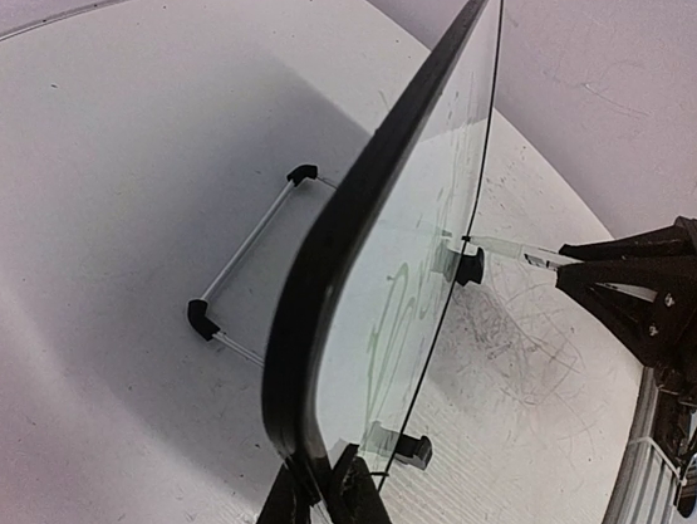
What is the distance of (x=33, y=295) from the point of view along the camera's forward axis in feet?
0.667

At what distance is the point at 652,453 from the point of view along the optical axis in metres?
0.351

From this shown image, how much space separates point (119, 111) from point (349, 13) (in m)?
0.369

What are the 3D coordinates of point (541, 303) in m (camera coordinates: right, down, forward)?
(0.190, 0.041, 0.390)

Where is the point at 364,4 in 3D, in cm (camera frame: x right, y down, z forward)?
(2.8, -37.9, 55.4)

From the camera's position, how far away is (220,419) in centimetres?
22.3

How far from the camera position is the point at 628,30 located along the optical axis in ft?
1.337

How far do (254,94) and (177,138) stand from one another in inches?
3.66

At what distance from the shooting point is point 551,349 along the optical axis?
36.7 centimetres

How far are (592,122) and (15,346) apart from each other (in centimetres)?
65.8

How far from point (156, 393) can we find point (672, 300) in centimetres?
28.2

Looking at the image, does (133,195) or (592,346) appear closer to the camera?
(133,195)

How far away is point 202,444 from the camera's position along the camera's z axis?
0.212m

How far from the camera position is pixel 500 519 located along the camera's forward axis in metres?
0.263

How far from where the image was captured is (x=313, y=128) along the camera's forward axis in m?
0.367

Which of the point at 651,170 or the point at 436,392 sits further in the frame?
the point at 651,170

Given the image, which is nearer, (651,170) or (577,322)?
(577,322)

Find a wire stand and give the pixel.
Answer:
(250,256)
